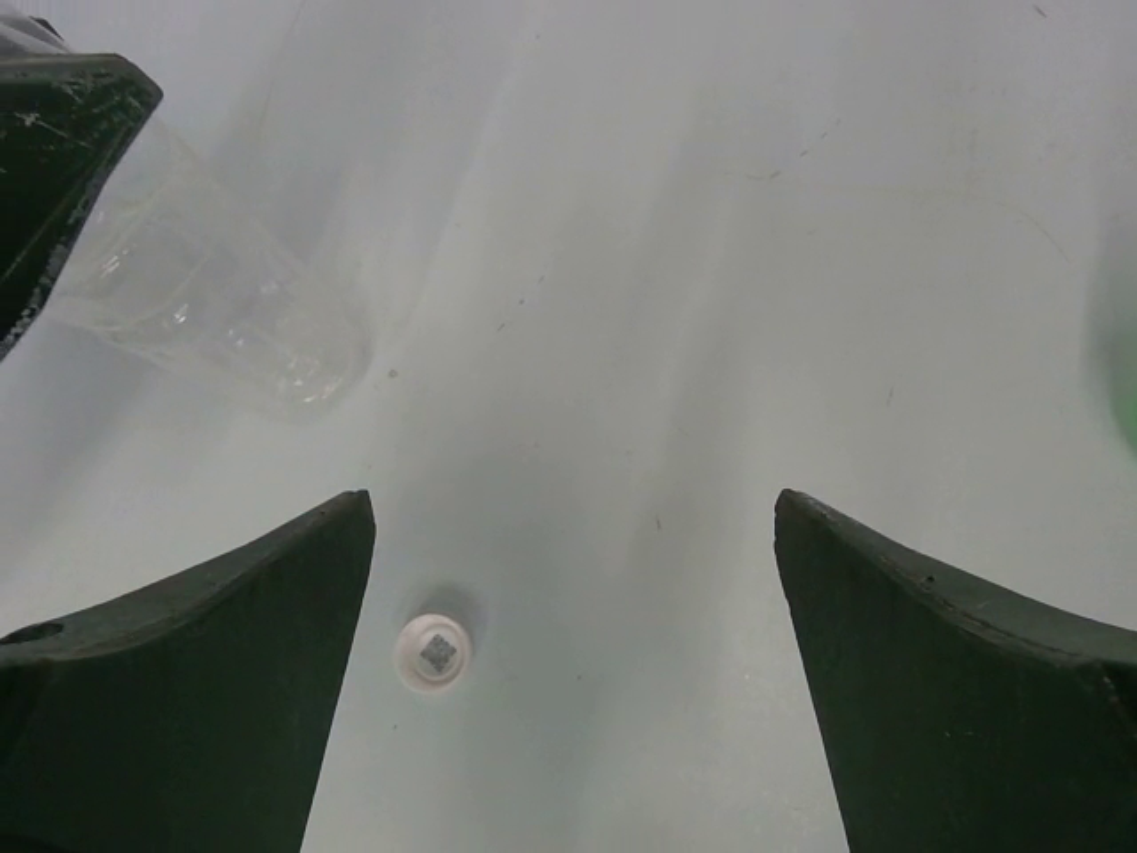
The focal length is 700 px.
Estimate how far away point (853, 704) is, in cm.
10.8
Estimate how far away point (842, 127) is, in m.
0.35
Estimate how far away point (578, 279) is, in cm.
33.8
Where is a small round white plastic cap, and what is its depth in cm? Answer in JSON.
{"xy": [432, 649], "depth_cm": 28.8}
